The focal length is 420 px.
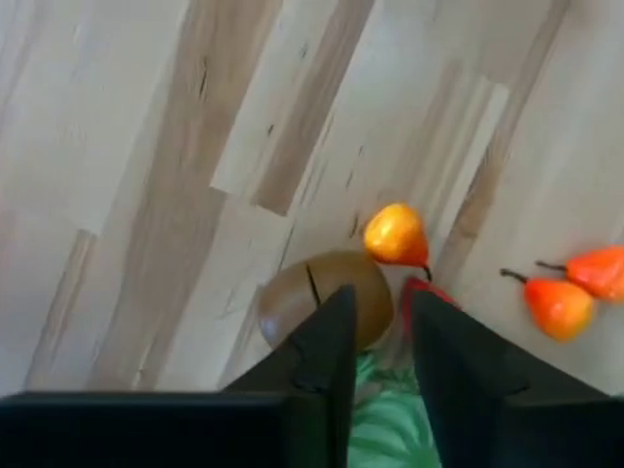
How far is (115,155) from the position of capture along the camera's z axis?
0.23 m

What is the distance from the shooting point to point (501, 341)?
0.07 meters

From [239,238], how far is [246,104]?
0.238ft

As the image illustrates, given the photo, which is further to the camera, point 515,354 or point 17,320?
point 17,320

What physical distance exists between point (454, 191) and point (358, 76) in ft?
0.27

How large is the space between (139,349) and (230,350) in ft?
0.17

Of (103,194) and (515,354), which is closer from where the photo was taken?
(515,354)

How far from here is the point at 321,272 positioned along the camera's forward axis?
20.5 centimetres

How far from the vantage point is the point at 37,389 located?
9.72 inches

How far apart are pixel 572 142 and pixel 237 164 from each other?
190mm

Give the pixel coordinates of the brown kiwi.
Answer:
(323,293)

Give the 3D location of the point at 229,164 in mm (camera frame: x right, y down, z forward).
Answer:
(-44, -38, 233)

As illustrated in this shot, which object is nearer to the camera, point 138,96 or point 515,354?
point 515,354

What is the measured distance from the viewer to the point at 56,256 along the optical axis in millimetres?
239

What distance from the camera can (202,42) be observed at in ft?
0.74

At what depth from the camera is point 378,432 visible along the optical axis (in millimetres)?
182

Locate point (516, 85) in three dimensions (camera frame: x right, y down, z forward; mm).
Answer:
(114, -83, 226)

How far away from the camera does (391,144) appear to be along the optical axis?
231mm
